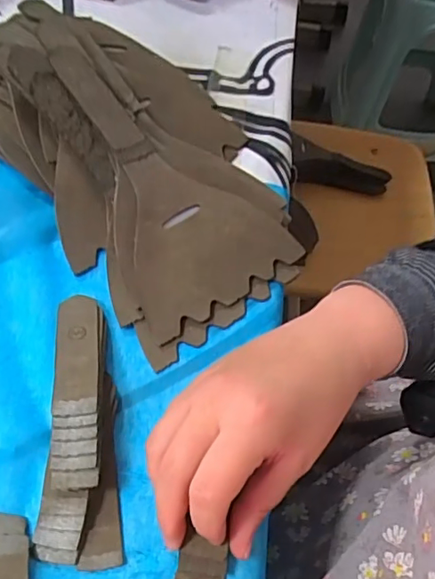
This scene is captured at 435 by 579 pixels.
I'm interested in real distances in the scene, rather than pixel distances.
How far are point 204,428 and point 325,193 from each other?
0.723 meters

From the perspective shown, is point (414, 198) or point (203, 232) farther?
point (414, 198)

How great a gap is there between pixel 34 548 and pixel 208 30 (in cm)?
47.1

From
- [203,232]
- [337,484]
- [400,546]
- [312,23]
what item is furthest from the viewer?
[312,23]

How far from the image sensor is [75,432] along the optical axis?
0.914ft

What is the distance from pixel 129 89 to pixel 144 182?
0.292 feet

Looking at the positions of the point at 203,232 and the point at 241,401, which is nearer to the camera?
the point at 241,401

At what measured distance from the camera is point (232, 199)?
391 mm

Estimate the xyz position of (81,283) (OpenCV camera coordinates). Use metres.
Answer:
(-0.093, -0.001, 0.369)

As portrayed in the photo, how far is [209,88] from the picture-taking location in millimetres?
499

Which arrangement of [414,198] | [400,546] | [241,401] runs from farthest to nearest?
1. [414,198]
2. [400,546]
3. [241,401]

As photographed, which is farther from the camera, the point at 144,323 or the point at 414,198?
the point at 414,198

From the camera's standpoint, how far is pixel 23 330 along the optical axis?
340 millimetres

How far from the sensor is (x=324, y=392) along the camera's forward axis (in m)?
0.261

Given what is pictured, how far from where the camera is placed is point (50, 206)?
0.400m

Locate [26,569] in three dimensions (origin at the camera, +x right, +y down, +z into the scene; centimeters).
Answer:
(-9.9, 14.5, 24.6)

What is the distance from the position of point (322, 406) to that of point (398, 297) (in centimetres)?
8.2

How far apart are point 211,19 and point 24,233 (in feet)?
0.955

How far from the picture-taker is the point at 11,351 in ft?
1.084

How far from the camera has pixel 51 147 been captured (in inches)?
15.53

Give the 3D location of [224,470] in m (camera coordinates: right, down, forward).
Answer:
(0.003, 0.083, 0.232)

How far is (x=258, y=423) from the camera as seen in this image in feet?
0.769

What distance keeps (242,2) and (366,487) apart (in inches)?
18.14
